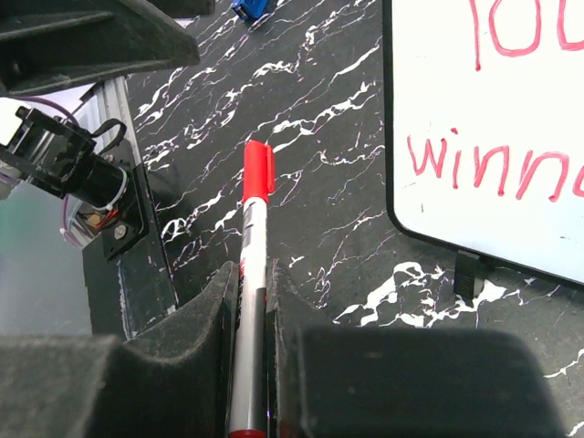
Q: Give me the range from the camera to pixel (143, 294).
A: 42.7 cm.
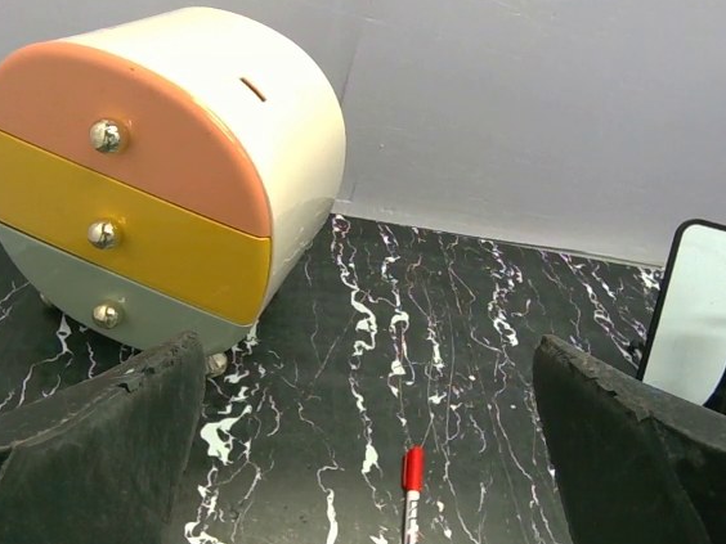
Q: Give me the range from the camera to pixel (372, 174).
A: 73.4 cm.
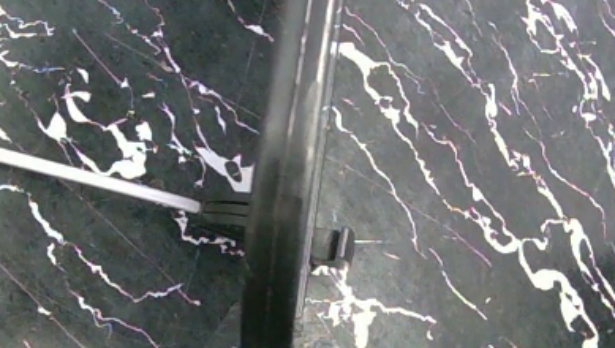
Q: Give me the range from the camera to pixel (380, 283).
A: 32.0 cm.
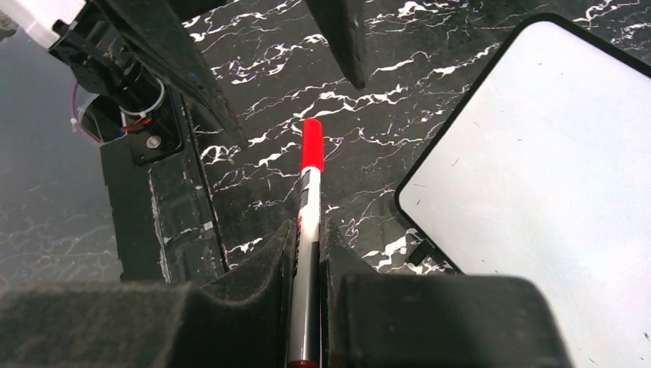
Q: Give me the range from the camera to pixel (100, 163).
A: 44.4 cm.
